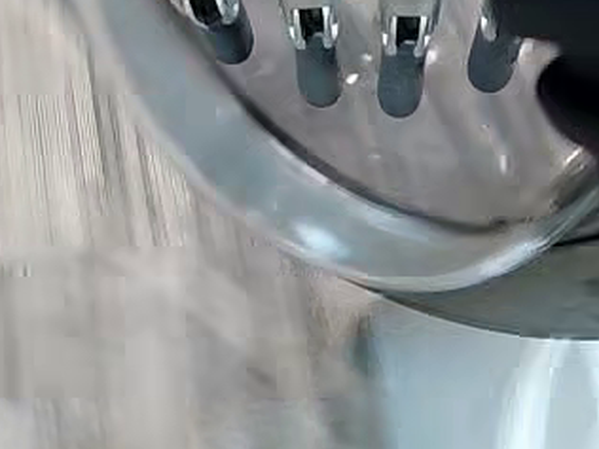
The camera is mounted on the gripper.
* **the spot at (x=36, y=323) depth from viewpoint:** 52.3 cm
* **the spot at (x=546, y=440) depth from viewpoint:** 36.2 cm
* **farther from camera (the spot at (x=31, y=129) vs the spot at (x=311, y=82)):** the spot at (x=31, y=129)
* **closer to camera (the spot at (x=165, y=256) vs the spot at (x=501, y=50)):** the spot at (x=501, y=50)
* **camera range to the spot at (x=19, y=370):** 50.7 cm
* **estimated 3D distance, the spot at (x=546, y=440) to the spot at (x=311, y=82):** 29.3 cm
